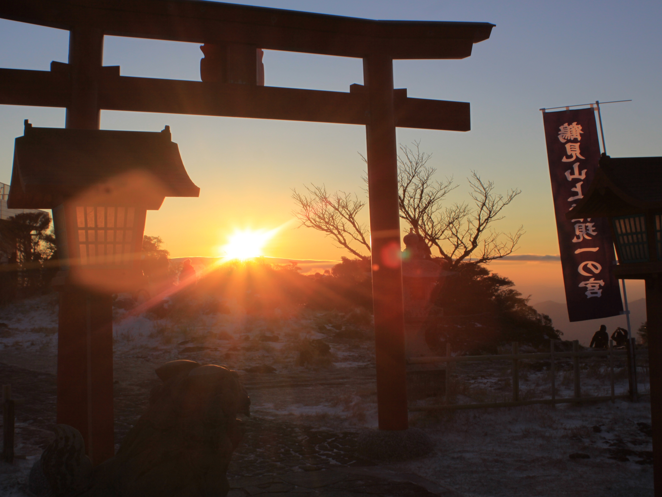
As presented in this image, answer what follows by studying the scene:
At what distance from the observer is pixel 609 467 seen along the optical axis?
5227 millimetres

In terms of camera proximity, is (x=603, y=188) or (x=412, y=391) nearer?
(x=603, y=188)

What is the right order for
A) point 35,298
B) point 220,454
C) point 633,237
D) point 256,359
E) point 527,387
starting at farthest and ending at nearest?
1. point 35,298
2. point 256,359
3. point 527,387
4. point 633,237
5. point 220,454

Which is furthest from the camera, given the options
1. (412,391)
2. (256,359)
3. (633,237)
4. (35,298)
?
(35,298)

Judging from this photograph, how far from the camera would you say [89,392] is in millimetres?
3743

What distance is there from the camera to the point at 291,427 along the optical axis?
720 cm

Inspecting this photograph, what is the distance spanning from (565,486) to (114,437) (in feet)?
15.7

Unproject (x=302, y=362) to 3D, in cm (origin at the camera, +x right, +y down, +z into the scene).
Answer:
(-81, 325, 1399)

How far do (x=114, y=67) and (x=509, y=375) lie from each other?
10.9 meters

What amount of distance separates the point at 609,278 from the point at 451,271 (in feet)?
17.6

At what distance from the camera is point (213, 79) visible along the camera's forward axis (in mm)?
5043

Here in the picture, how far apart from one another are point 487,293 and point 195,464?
20.4m

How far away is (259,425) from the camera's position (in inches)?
288

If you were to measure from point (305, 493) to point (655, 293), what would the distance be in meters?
3.37

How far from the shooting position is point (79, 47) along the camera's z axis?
4305 millimetres

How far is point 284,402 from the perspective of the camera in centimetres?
911

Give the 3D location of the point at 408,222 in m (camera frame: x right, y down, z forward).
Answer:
(3.03, -1.02, 19.08)

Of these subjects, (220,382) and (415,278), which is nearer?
(220,382)

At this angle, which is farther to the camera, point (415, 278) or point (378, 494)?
point (415, 278)

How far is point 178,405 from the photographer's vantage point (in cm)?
283

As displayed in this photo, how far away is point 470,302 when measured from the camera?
21.0 m

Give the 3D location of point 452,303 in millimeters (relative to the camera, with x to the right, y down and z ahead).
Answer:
(5161, 2357, 20879)

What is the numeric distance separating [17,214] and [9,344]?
1076cm
